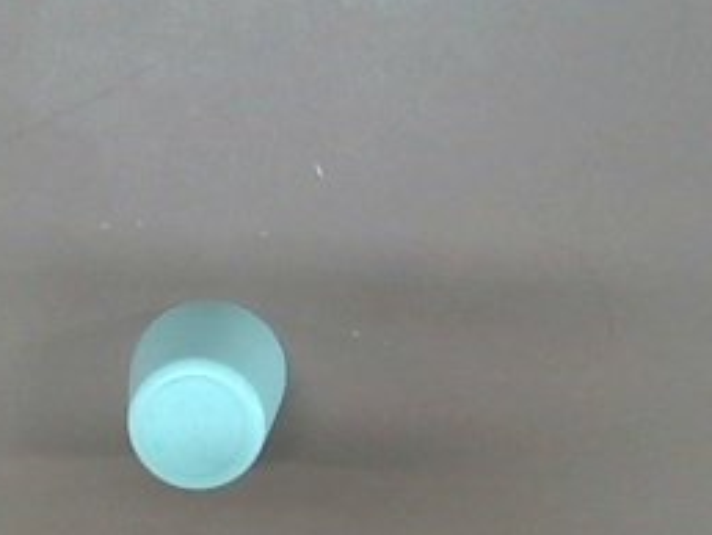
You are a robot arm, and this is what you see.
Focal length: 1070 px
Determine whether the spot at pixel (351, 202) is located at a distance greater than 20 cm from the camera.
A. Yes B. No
A
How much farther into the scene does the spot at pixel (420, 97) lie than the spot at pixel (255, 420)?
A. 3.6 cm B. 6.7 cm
B
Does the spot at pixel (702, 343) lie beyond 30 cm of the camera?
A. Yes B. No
A
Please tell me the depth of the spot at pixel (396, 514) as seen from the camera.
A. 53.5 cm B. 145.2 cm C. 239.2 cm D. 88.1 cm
A
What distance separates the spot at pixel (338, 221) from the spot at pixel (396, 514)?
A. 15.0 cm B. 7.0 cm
A
